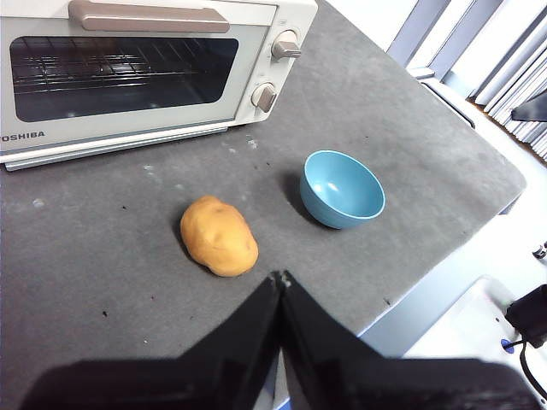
Q1. Kindly provide the distance between the potato near (217,237) and the blue bowl near (343,196). (in cm)
A1. Around 24.3 centimeters.

Q2. Before I do anything, I need to know how wide the potato near (217,237) is. (in cm)
A2. roughly 6.6 centimeters

Q3. Which is the far one, the potato near (217,237) or the blue bowl near (343,196)?
A3. The blue bowl is farther.

